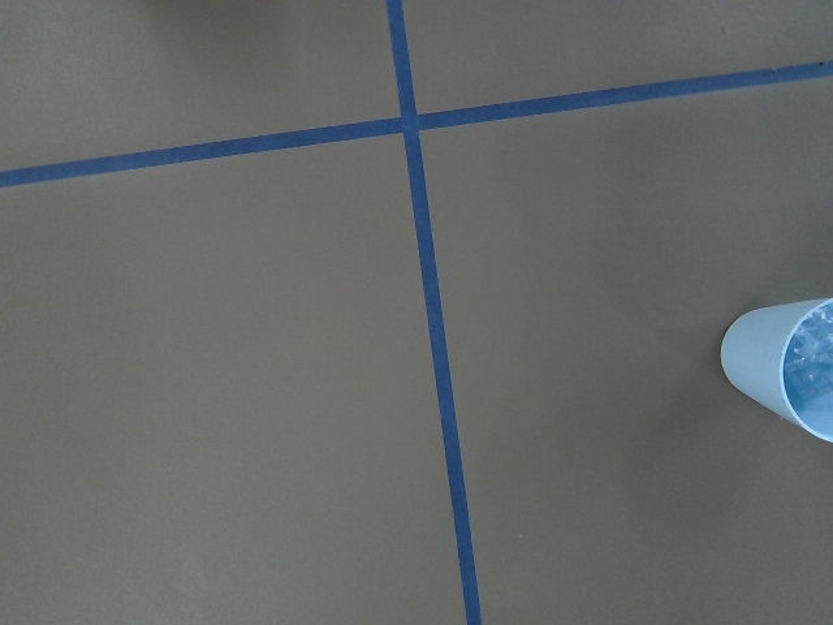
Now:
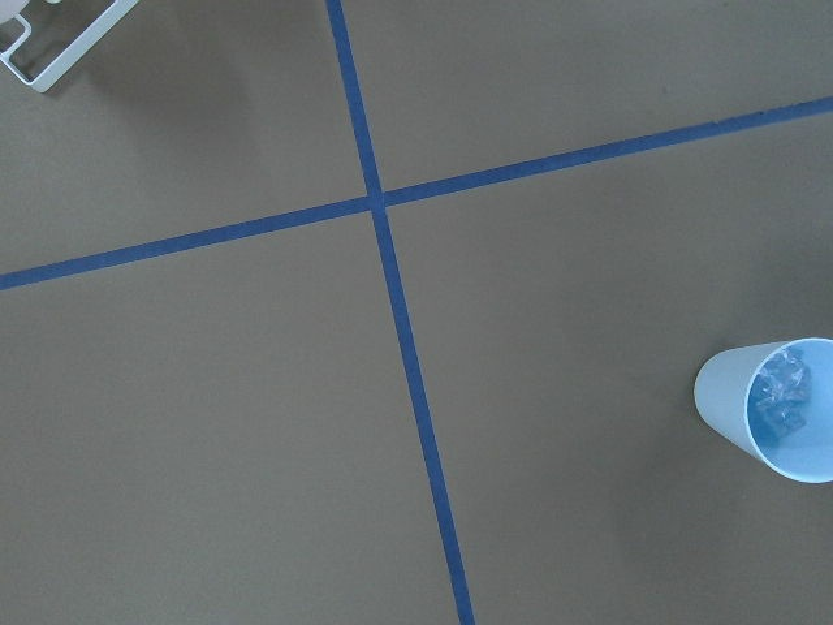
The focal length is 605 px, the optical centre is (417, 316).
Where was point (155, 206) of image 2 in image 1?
[177, 110]
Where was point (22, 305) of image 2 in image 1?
[32, 203]
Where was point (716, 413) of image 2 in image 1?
[742, 371]
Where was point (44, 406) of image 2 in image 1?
[49, 311]
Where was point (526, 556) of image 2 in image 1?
[533, 502]
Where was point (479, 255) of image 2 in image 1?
[512, 190]
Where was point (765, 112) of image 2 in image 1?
[826, 63]
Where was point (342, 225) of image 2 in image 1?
[372, 146]
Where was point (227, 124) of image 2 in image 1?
[258, 28]
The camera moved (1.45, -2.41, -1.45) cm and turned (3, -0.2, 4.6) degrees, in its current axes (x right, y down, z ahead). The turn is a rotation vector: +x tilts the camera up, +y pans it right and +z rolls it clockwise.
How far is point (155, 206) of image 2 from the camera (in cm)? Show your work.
In image 1: (177, 110)
Lens distortion: small
With the camera's turn undone = (177, 110) rotated by (-3, 0.2, -4.6) degrees = (169, 164)
Shift in y = 164 - 206 = -42 px
Pixels from centre = 164 - 316 = -152 px
Depth = (focal length × move down - pixels from centre × move ahead) / shift = (605 × (-2.41) - (-152) × (-1.45)) / (-42) = (-1458.05 - 220.4) / (-42) = -1678.45 / (-42) = 40.0 cm
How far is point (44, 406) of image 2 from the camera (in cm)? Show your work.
In image 1: (49, 311)
Lens distortion: small
With the camera's turn undone = (49, 311) rotated by (-3, 0.2, -4.6) degrees = (53, 372)
Shift in y = 372 - 406 = -34 px
Pixels from centre = 372 - 316 = 56 px
Depth = (focal length × move down - pixels from centre × move ahead) / shift = (605 × (-2.41) - 56 × (-1.45)) / (-34) = (-1458.05 - (-81.2)) / (-34) = -1376.85 / (-34) = 40.5 cm
